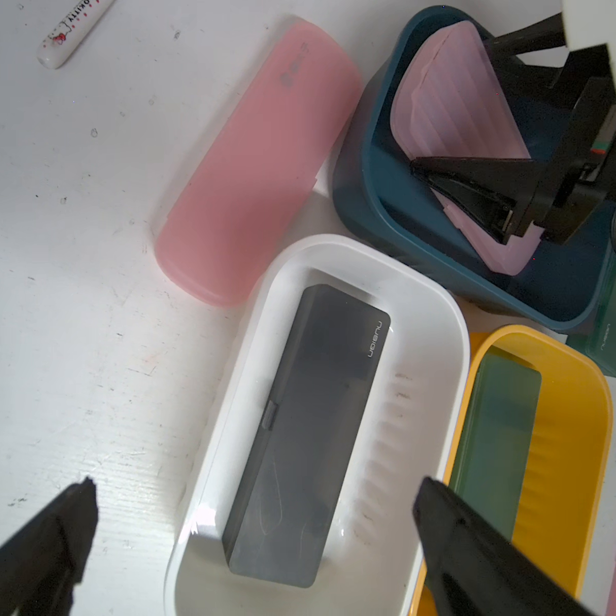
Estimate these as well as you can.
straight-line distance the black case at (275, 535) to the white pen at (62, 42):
33.7 centimetres
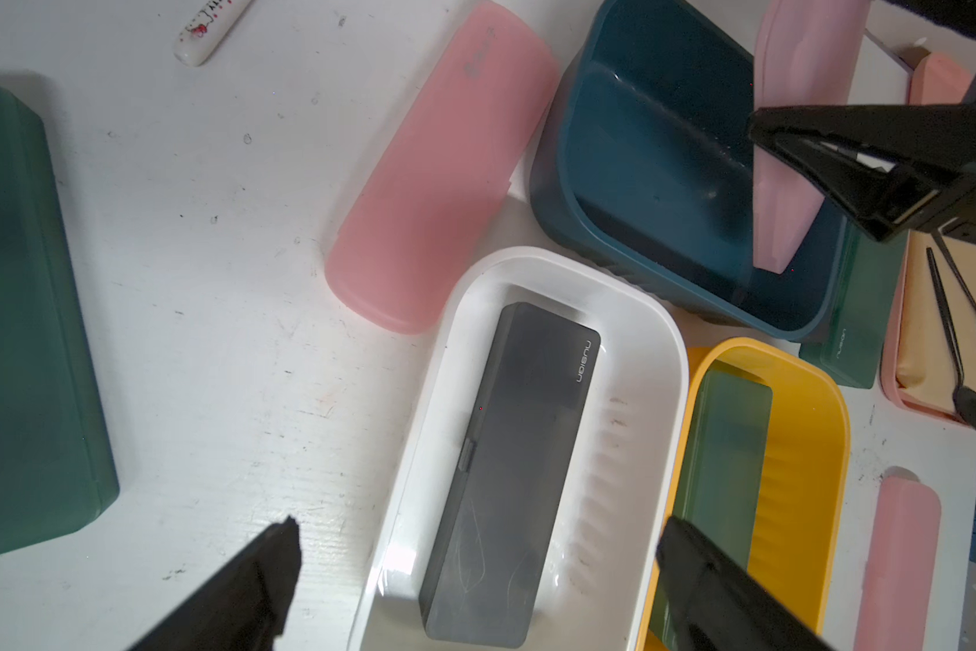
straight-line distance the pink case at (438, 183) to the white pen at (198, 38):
14.6 centimetres
